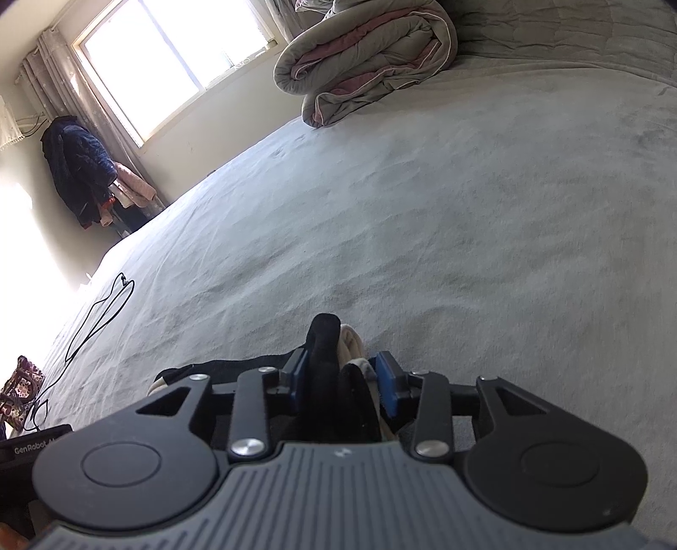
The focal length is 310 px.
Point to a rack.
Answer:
(32, 117)

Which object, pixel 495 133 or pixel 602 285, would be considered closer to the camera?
pixel 602 285

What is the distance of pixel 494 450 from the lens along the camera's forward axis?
0.180 feet

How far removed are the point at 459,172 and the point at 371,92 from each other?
1.854 ft

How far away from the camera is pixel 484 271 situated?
19.0 centimetres

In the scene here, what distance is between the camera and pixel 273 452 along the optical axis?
0.195 ft

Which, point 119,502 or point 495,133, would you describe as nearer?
point 119,502

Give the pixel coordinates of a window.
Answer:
(169,55)

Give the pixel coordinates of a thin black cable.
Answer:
[102, 309]

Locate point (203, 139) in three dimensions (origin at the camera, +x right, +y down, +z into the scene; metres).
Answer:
(-1.055, -1.087, 2.082)

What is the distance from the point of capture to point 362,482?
1.98 inches

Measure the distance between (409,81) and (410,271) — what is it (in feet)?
2.228

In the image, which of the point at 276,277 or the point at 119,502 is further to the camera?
the point at 276,277

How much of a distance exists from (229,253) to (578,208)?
1.389 feet

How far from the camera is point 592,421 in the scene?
9.5cm

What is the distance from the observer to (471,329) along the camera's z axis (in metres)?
0.167

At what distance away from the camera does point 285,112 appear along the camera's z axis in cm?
203.9

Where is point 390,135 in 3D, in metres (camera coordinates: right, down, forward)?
(0.077, -0.225, 0.446)

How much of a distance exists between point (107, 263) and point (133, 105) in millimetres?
1570

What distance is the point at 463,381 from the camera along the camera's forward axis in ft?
0.488
